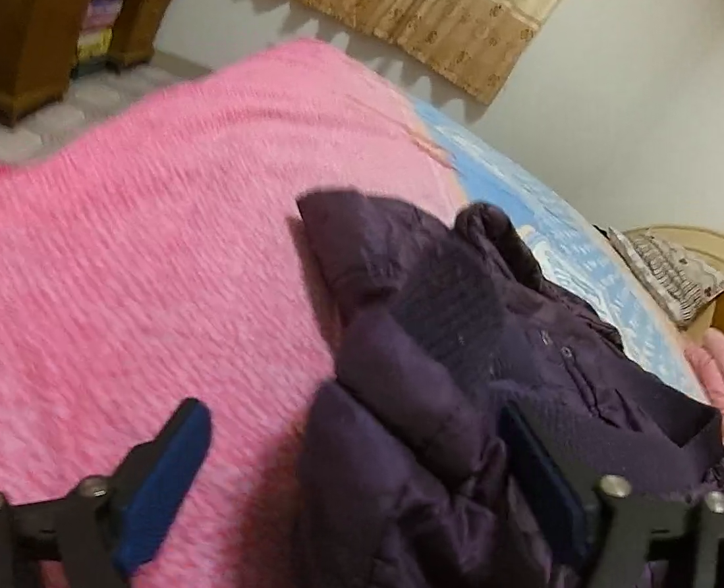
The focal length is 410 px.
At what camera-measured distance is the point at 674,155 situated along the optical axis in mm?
1698

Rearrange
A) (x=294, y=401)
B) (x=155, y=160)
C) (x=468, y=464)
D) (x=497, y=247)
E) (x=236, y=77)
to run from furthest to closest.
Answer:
(x=236, y=77) > (x=497, y=247) > (x=155, y=160) > (x=294, y=401) > (x=468, y=464)

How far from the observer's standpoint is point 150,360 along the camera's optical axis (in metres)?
0.161

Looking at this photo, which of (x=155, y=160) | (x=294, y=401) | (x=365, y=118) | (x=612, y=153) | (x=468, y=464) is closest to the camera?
(x=468, y=464)

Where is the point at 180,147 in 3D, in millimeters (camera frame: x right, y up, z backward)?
(-143, 116, -282)

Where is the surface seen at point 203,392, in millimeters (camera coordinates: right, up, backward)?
(-70, -44, -165)

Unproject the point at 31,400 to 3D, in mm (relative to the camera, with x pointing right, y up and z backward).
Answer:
(-127, -41, -113)

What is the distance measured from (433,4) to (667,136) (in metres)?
1.560

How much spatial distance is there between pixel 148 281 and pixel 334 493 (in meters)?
0.145

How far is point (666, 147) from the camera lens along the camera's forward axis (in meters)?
1.759

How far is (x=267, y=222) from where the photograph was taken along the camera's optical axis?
0.276 meters

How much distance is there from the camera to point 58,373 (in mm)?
129

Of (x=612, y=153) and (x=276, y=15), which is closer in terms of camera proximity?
(x=276, y=15)

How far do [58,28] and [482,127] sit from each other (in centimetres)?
207.5

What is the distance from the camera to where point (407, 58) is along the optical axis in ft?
5.952

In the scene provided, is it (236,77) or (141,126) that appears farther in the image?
(236,77)

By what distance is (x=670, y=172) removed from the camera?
67.51 inches

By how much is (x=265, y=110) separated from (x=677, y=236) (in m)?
2.011

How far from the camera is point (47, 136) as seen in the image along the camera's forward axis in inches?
38.55

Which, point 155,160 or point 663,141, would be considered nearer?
point 155,160

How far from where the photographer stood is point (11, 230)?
15.0cm

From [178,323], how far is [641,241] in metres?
1.943

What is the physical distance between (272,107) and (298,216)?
232 mm
